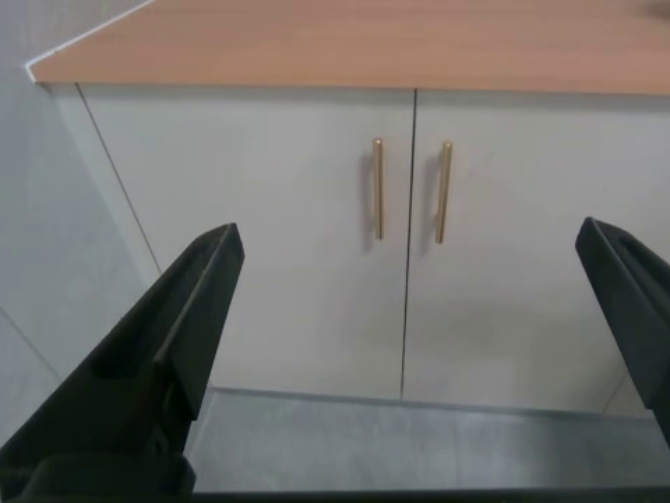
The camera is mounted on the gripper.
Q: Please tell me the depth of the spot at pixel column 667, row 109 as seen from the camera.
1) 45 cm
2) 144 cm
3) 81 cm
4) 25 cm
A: 1) 45 cm
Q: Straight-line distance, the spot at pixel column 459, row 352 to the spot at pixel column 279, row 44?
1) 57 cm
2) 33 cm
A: 1) 57 cm
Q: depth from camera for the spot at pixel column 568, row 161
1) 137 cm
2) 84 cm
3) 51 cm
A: 3) 51 cm
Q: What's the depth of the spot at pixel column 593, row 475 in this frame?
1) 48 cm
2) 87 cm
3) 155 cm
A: 2) 87 cm
